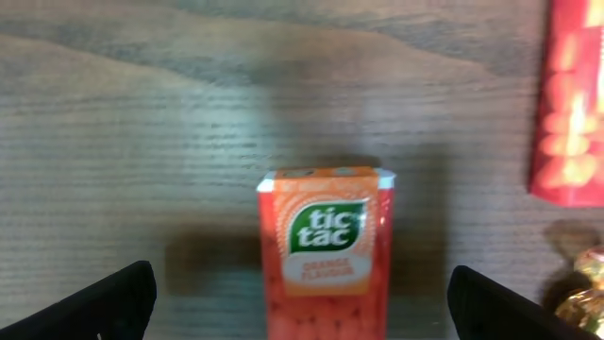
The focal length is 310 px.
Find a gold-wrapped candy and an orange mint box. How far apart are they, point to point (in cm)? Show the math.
Gold-wrapped candy: at (585, 293), depth ≈ 9.7 cm
Orange mint box: at (326, 246), depth ≈ 8.7 cm
Gap across the image ≈ 8.6 cm
Depth gap = 9.7 - 8.7 = 1.0 cm
Total distance = √(gap across the image² + depth gap²) = √(8.6² + 1.0²) = 8.7 cm
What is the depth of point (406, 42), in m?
0.093
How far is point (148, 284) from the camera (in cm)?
9.8
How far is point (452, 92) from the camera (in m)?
0.095
